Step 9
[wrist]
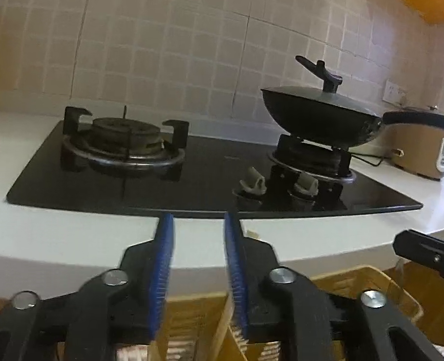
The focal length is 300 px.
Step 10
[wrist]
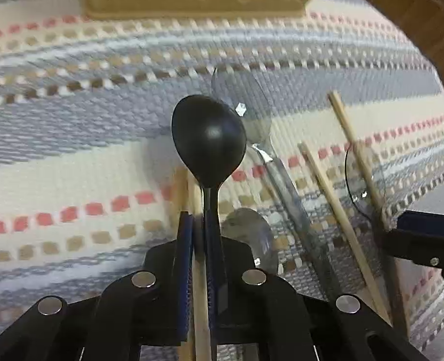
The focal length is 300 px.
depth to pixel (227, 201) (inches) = 6
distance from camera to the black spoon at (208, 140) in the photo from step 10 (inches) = 5
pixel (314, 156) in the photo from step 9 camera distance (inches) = 25
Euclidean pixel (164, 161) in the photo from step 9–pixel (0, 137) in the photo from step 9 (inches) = 12
